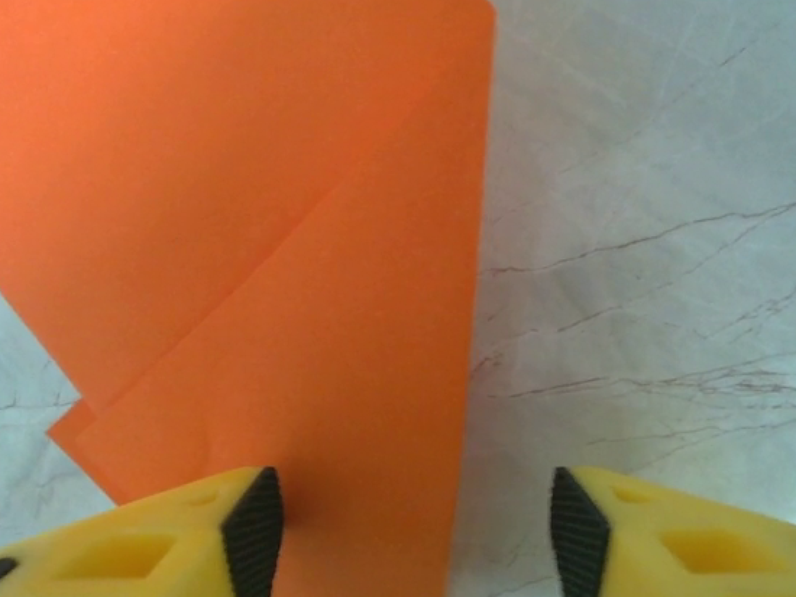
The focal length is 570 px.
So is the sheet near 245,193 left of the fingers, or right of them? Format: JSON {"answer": "left"}
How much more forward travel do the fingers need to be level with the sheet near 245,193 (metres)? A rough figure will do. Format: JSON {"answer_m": 0.05}
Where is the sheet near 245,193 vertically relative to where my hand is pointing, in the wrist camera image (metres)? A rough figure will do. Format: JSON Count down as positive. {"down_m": -0.04}
